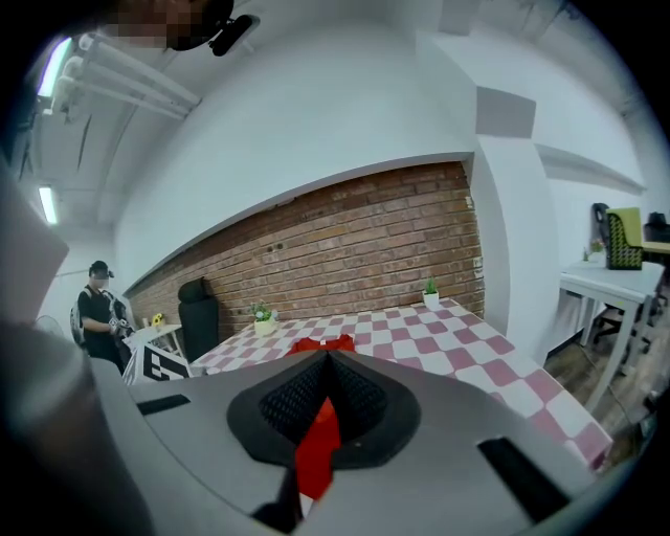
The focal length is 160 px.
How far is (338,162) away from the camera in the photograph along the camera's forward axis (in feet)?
1.982

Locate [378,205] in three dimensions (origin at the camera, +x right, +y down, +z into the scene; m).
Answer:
(0.234, -0.334, 0.724)

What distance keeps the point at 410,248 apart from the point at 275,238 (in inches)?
28.73

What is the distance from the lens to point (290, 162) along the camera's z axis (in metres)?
0.650

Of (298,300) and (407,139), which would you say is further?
(298,300)

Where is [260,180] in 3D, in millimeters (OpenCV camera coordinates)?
(-359, -474, 698)

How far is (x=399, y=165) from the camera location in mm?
604

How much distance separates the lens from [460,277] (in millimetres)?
674

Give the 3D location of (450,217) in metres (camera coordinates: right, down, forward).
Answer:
(0.591, -0.279, 0.647)

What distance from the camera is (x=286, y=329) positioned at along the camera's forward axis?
805mm

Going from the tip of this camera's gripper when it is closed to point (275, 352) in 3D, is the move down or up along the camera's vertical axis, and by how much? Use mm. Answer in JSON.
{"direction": "down", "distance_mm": 263}

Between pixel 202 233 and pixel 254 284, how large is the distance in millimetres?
500

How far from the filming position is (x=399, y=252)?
73.4cm

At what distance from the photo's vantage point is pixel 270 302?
3.101ft

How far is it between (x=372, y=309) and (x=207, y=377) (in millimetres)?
811

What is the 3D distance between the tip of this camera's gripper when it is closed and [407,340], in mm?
481

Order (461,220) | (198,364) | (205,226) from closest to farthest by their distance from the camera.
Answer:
(198,364), (461,220), (205,226)

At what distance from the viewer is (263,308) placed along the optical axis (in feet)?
2.668

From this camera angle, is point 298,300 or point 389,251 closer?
point 389,251

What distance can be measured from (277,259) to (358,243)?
1.524ft

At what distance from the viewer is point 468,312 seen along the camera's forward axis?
49.9cm

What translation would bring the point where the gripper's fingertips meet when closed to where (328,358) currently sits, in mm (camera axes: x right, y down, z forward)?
(5, 9, 1)

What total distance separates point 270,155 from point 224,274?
0.835m

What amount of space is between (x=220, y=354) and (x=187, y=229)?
2.937ft

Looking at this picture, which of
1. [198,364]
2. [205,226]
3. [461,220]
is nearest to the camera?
[198,364]

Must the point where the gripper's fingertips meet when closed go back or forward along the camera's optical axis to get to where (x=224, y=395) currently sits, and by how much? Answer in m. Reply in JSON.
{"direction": "back", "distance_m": 0.062}

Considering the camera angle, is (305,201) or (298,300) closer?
(305,201)
